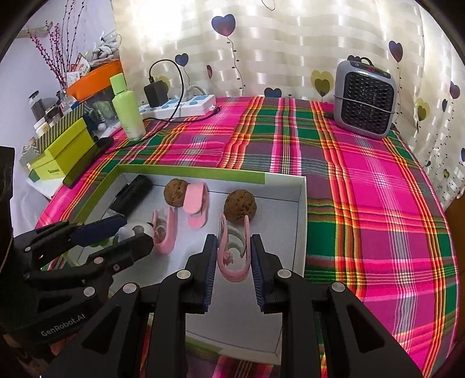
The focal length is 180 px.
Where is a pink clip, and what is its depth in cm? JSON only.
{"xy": [196, 200], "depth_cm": 16.4}
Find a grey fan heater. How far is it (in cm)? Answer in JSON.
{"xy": [365, 91], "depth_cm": 19.0}
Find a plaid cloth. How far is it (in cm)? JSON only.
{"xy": [378, 228], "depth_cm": 13.6}
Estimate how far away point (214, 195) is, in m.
0.194
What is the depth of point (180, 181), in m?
0.184
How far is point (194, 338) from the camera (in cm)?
10.1
